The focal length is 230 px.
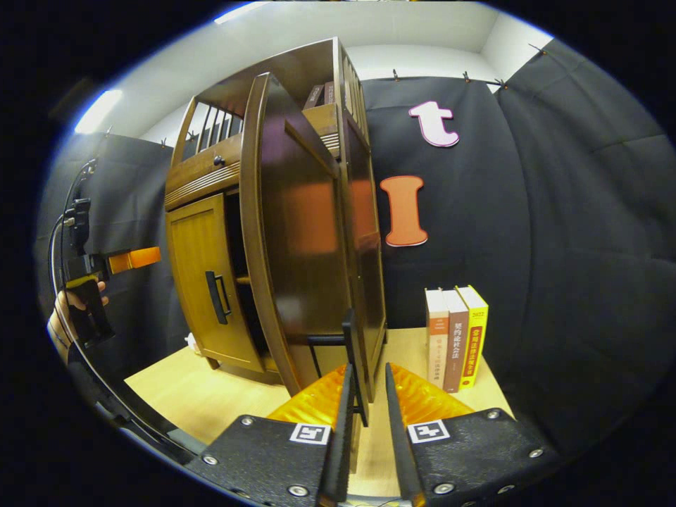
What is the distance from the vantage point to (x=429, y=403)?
75 millimetres

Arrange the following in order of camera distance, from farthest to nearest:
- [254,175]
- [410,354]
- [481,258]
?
[481,258] → [410,354] → [254,175]

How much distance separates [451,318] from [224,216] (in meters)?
0.365

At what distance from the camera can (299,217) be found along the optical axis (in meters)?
0.161

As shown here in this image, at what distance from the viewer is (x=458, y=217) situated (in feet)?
2.108

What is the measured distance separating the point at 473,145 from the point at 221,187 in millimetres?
780

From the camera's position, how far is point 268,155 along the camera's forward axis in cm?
11.6

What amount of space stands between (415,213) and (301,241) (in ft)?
1.955

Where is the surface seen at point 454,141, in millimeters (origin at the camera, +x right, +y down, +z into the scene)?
(393, -452, 623)

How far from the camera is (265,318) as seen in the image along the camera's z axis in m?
0.121

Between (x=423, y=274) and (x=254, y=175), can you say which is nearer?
(x=254, y=175)

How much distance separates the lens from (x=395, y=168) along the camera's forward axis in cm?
69.6

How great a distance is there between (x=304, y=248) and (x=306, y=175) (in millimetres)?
67

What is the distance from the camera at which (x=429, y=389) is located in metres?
0.089

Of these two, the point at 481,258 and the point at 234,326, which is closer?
the point at 234,326

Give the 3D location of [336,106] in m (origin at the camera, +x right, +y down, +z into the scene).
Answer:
(-0.010, -0.231, 0.251)

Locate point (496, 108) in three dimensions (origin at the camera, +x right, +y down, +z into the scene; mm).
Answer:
(600, -675, 549)

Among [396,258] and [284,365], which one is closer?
[284,365]

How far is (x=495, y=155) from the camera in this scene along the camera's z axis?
582 mm

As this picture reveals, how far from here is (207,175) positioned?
312 millimetres

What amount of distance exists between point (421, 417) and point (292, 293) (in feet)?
0.362

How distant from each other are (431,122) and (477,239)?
0.505 meters

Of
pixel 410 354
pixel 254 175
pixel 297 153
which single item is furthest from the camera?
pixel 410 354
